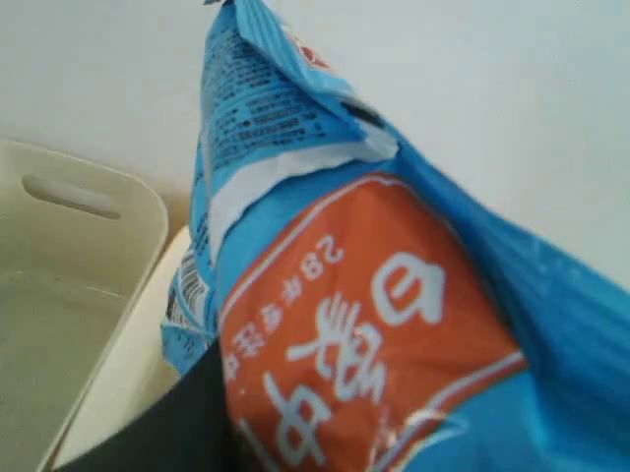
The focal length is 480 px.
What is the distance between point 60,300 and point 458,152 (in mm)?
332

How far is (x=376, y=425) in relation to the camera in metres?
0.064

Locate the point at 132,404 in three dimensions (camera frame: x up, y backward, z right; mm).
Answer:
(-101, -262, -97)

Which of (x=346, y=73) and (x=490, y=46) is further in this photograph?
(x=346, y=73)

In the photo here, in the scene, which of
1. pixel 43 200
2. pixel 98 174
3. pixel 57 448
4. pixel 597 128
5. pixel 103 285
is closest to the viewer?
pixel 57 448

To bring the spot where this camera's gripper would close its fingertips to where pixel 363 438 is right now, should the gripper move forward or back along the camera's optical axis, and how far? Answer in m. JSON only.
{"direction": "back", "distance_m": 0.054}

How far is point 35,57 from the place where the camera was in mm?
291

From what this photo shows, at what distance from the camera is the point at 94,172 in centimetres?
34.2

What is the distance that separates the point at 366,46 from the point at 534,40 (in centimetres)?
7.6

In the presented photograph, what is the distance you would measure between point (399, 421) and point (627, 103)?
23.4 cm

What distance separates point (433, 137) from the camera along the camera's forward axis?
272 millimetres

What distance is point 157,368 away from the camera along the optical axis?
0.965 ft

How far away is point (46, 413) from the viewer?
345 millimetres

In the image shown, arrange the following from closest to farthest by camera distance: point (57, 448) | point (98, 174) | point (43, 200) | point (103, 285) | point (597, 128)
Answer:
1. point (57, 448)
2. point (597, 128)
3. point (98, 174)
4. point (43, 200)
5. point (103, 285)

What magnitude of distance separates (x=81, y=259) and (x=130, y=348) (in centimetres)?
16.8

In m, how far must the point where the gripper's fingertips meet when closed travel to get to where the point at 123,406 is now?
0.175

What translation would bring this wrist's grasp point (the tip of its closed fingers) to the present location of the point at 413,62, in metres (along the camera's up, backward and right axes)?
(0.108, -0.122, 0.051)

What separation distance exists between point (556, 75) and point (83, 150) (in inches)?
11.67

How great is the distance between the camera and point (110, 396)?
9.33 inches

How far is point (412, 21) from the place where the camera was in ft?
0.746

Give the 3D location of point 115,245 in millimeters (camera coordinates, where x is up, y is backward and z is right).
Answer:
(-22, -377, -153)

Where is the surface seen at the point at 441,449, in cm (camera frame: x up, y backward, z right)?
(-3.0, -6.3, 1.6)

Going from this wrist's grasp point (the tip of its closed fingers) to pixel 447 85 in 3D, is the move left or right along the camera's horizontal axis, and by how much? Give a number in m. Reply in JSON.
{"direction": "right", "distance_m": 0.068}

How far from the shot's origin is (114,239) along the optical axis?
0.374 metres

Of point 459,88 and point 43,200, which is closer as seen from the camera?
point 459,88

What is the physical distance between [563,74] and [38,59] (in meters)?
0.289

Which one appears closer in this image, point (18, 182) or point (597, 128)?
point (597, 128)
